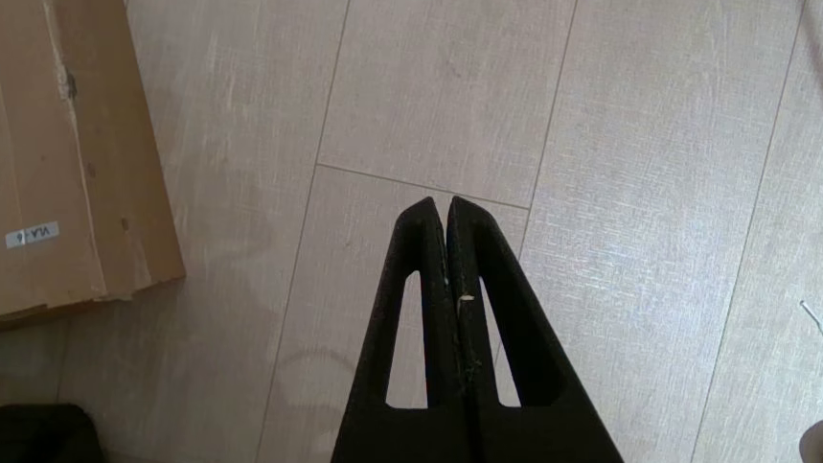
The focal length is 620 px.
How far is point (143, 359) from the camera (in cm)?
61.7
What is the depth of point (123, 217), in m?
0.51
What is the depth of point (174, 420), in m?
0.61
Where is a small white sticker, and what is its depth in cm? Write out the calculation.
Location: (38, 233)
Edges: (6, 241), (58, 228)
Size in the image = √((58 − 6)² + (241 − 228)²) = 54 px
True size ≈ 4.3 cm
Depth = focal length × true size ÷ size in the image = 620 × 4.3 ÷ 54 = 49.4 cm
